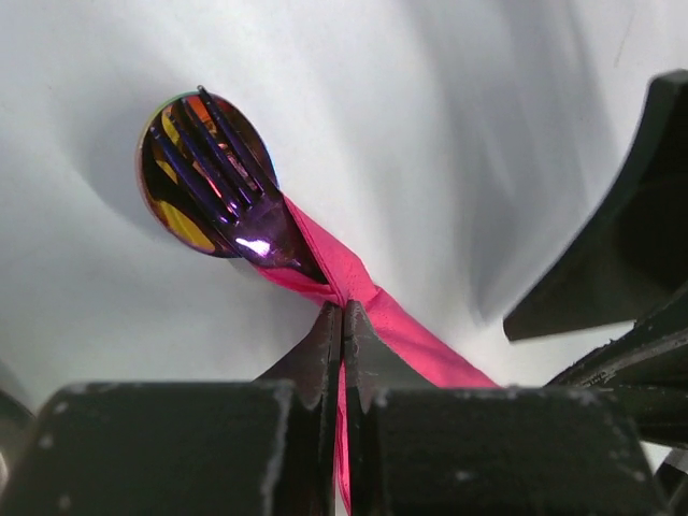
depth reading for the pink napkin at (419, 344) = 18.7 centimetres
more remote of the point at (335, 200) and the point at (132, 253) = The point at (335, 200)
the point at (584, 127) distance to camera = 22.3 centimetres
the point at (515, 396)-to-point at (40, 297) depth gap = 8.9 centimetres
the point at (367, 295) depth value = 17.0 centimetres
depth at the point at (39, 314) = 12.4 centimetres
